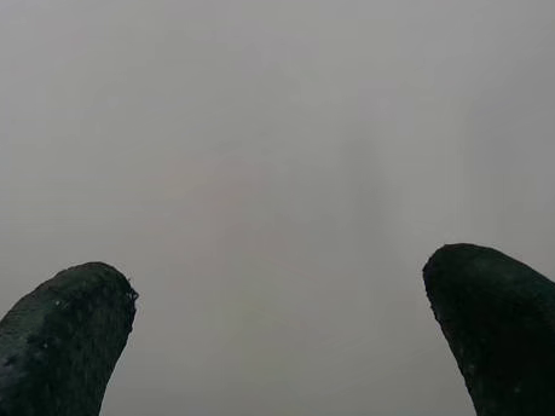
The depth at the pale wall at pixel (242, 100) is 49.9 centimetres.
The depth at point (526, 360) is 7.4 centimetres.
The depth at point (420, 137) is 46.2 centimetres.
